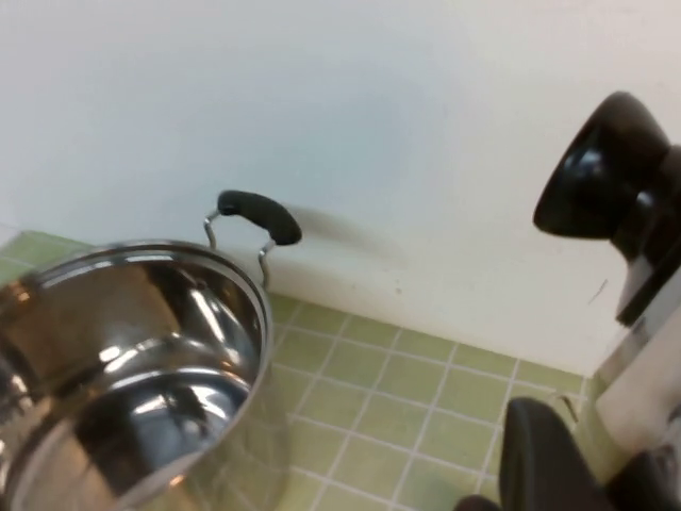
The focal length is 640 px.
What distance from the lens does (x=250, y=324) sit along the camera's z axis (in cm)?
43.1

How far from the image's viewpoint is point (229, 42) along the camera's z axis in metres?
0.411

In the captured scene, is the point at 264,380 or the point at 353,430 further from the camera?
the point at 353,430

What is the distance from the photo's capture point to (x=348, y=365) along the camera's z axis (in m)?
0.526

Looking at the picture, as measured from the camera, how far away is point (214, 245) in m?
0.573

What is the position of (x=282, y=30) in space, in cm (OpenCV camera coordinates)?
(-3.3, -14.3, 38.9)

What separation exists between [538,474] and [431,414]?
1.329 ft

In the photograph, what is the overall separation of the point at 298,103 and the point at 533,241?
17.9 cm

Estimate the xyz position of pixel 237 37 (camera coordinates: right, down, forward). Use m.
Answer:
(-0.063, -0.145, 0.405)

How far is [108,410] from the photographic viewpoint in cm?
48.7

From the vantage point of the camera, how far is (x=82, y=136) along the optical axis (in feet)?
1.833

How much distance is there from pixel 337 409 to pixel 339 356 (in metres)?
0.053

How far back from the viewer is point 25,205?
2.261ft

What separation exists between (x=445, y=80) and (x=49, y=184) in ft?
1.435

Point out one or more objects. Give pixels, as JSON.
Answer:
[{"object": "knob", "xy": [607, 171]}]

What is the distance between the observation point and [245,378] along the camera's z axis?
1.618 ft
